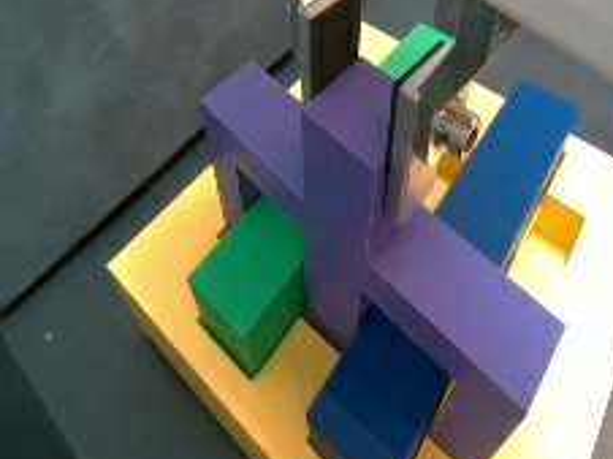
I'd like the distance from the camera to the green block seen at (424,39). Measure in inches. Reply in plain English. The green block seen at (424,39) sits 10.9 inches from the camera.
